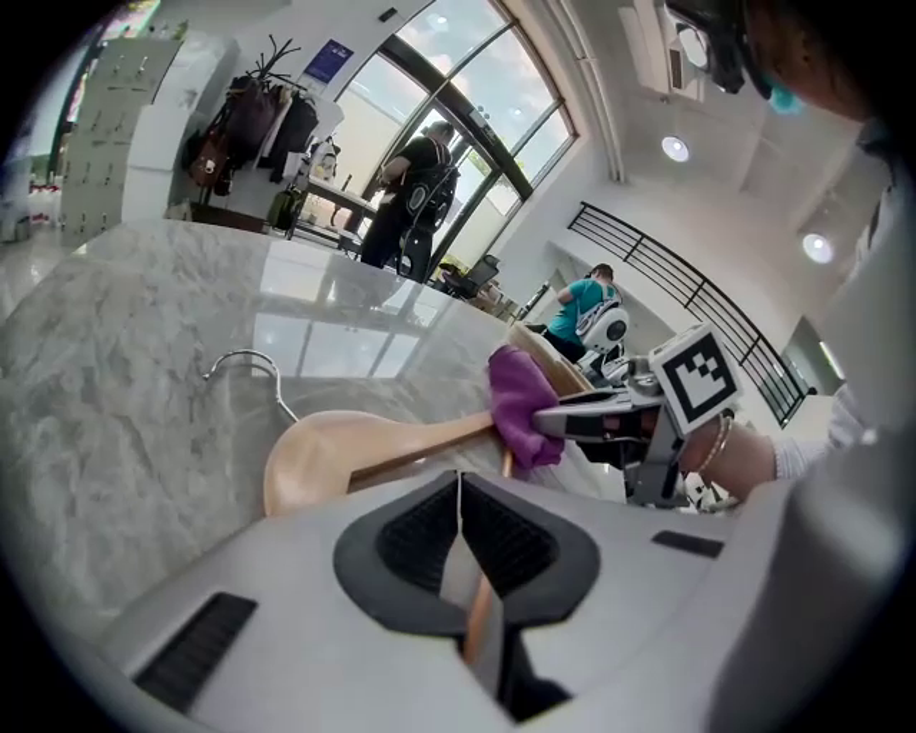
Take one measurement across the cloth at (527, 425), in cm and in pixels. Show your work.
Physical size ≈ 13.5 cm
Edge pixels: (517, 348), (533, 468)
Size in the image = sqrt((533 - 517)^2 + (468 - 348)^2) = 121 px
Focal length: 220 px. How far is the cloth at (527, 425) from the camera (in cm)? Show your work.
Distance from the camera = focal length * physical size / size in the image = 220 * 13.5 / 121 = 24.5 cm
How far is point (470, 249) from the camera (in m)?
4.050
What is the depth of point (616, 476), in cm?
39.3
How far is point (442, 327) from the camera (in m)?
0.421
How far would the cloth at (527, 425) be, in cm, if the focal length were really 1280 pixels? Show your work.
Distance from the camera = focal length * physical size / size in the image = 1280 * 13.5 / 121 = 142.8 cm
